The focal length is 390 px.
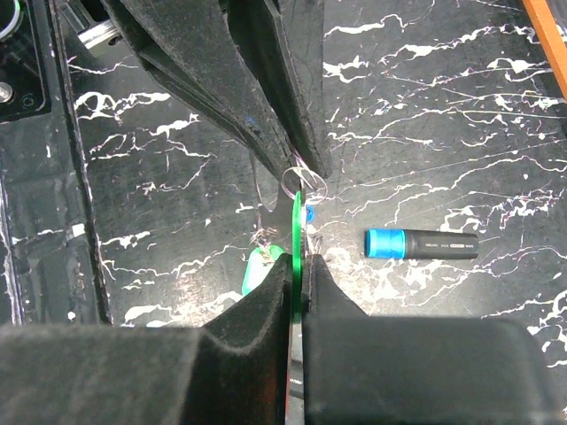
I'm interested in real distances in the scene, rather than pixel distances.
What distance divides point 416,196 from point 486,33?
0.199 metres

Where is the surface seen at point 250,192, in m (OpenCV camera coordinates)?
(-0.030, -0.018, 0.362)

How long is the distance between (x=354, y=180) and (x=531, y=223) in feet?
0.593

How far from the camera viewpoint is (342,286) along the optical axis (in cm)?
34.7

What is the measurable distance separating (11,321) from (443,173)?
40.8 centimetres

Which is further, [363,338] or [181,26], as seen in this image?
[181,26]

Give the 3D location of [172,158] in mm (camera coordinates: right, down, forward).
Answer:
(-102, -50, 368)

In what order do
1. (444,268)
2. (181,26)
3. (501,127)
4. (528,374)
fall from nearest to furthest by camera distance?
(528,374) < (181,26) < (444,268) < (501,127)

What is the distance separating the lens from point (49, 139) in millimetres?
372

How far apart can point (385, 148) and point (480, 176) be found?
0.099 metres

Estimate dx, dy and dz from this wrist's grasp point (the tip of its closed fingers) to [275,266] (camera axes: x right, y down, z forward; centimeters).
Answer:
(-0.9, -0.2, -2.2)

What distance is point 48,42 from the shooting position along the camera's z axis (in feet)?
1.267

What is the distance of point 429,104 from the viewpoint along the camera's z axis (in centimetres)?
37.6

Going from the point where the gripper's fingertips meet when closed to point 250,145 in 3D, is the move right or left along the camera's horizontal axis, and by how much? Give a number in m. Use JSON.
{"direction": "left", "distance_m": 0.020}

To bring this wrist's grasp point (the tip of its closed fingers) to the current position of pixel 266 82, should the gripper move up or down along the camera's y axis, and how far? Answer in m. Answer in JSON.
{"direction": "up", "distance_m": 0.067}

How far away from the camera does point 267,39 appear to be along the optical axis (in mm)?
121

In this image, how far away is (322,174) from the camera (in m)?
0.162

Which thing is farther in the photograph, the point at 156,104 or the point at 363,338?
the point at 156,104

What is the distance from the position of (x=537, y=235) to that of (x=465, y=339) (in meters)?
0.399

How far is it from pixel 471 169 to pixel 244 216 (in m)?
0.226

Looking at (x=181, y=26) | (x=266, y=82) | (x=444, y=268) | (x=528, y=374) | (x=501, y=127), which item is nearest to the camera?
(x=528, y=374)

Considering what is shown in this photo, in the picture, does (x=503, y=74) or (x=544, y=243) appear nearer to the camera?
(x=544, y=243)

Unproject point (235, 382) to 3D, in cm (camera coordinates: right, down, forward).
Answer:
(-0.6, 2.2, 5.0)

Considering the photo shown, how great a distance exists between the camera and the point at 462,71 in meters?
0.382

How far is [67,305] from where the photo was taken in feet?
1.137

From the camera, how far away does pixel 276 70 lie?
13.0 centimetres

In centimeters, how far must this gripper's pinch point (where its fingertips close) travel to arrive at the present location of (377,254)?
20.7
